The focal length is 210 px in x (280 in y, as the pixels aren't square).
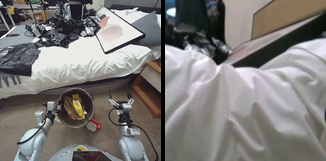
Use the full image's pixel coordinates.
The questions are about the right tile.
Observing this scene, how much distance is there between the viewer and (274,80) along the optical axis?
0.32 m

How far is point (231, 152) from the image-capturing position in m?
0.27

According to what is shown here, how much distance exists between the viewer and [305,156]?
1.003 ft

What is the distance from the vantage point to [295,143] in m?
0.30

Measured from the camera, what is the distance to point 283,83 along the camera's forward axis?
1.045ft

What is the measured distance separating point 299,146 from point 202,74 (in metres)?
0.15

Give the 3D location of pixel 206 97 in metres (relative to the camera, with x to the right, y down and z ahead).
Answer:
(-0.051, 0.016, 0.270)

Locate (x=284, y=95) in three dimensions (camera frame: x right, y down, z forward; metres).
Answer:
(0.054, 0.016, 0.309)

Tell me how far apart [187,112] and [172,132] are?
0.03m

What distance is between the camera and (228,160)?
10.71 inches

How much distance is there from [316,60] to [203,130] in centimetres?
19.7

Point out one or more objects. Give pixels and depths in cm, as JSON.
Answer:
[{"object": "white bedding", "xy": [214, 122], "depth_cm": 26.8}]

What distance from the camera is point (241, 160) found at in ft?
0.91

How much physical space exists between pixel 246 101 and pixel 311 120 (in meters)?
0.10

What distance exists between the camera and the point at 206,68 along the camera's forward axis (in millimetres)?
293
